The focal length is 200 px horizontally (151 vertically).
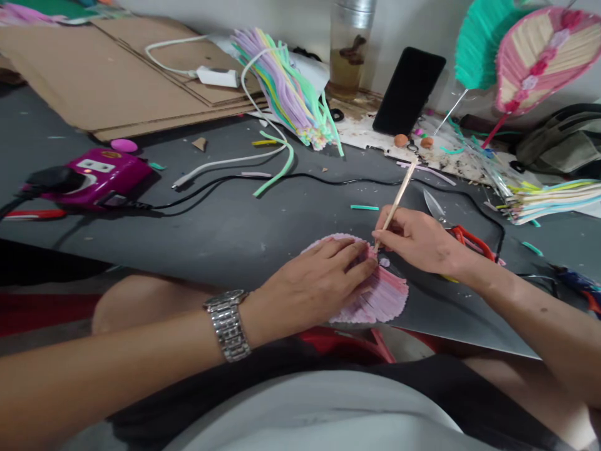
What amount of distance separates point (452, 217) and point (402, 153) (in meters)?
0.185

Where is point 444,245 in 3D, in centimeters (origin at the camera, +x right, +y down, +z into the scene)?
(13.5, 2.6, 16.4)

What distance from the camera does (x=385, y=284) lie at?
9.57 inches

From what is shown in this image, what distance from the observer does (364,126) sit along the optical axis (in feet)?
1.286

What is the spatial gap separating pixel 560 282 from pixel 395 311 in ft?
0.953

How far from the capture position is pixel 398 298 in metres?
0.232

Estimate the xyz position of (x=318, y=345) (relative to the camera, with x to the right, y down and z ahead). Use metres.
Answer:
(0.039, 0.318, 0.418)

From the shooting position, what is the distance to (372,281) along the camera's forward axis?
0.247 meters

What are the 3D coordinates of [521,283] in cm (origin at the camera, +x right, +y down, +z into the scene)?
(19.5, 7.1, 13.4)

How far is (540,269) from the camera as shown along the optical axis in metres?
0.229

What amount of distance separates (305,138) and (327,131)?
0.042 metres

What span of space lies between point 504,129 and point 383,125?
0.974ft

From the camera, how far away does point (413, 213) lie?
0.636ft

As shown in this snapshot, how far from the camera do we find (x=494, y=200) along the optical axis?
0.298m

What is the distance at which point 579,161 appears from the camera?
23.0cm

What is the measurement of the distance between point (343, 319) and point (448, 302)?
14.5cm

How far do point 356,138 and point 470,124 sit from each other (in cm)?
27.0

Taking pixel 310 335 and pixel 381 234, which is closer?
pixel 381 234

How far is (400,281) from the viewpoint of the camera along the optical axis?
0.242 metres
